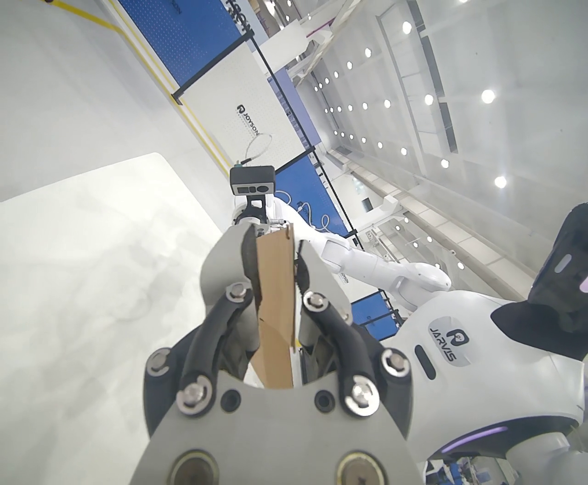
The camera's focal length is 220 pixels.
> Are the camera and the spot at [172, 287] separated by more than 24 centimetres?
Yes.
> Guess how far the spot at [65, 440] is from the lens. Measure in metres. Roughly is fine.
0.21 metres.
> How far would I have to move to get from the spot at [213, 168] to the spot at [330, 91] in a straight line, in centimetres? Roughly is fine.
601 centimetres.
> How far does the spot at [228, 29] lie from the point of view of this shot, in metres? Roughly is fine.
2.23 metres.
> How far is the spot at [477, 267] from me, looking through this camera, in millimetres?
4291 millimetres.
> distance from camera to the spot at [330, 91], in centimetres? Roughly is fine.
666 centimetres.
